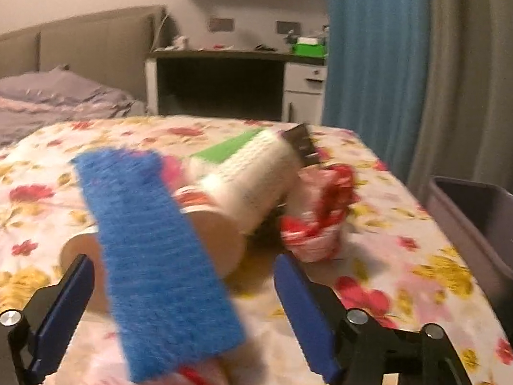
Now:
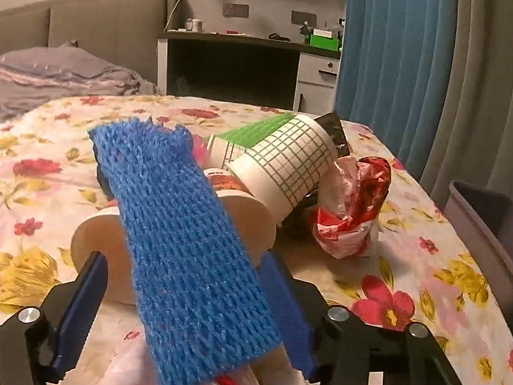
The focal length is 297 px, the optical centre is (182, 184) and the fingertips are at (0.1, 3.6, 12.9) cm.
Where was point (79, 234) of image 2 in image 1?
[66, 251]
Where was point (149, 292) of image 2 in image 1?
[120, 297]
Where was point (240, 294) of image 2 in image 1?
[204, 296]
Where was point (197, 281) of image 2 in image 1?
[163, 286]
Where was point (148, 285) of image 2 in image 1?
[120, 291]
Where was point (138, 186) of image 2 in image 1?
[113, 207]
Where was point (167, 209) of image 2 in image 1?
[138, 225]
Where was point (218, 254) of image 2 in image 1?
[184, 263]
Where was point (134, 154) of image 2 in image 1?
[109, 179]
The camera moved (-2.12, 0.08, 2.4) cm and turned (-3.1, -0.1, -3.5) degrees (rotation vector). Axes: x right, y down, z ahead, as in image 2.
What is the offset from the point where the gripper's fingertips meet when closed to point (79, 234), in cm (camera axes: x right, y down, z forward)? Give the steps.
In image 1: (66, 251)
Lens distortion: too large to triangulate
Depth: about 17.7 cm
Right of the camera: about -6.4 cm
Down from the camera: about 3.1 cm
From the fingertips = (right, down, depth) - fingertips = (-6.4, 3.1, 17.7) - (0.1, 3.6, 12.9) = (-6.5, -0.5, 4.8) cm
Would closing now pinch that exact spot? no
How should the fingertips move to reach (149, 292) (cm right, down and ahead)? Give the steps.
In image 1: (120, 297)
Lens distortion: too large to triangulate
Depth: about 13.0 cm
Right of the camera: about -1.5 cm
Down from the camera: about 5.0 cm
From the fingertips = (right, down, depth) - fingertips = (-1.5, 5.0, 13.0) - (0.1, 3.6, 12.9) = (-1.6, 1.4, 0.1) cm
Would closing now pinch that exact spot? maybe
